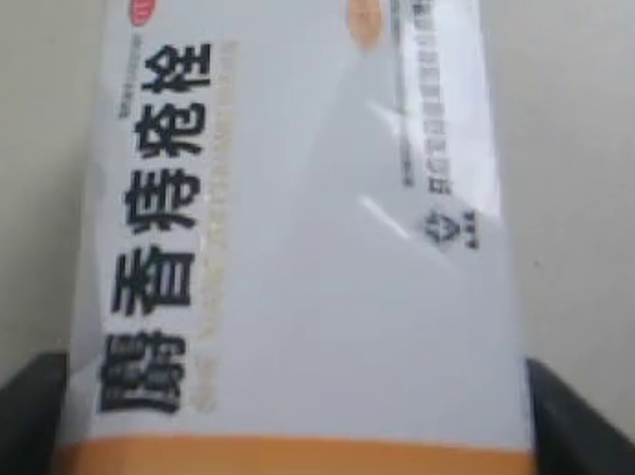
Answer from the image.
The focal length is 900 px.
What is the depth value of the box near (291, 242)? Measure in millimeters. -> 98 mm.
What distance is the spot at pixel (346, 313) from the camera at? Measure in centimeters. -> 9.5 cm.
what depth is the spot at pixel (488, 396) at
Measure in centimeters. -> 9.4 cm.
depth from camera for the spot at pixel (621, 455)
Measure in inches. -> 3.7 in.
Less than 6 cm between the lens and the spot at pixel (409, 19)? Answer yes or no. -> No.
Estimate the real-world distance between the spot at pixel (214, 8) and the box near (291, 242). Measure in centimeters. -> 3.3 cm.
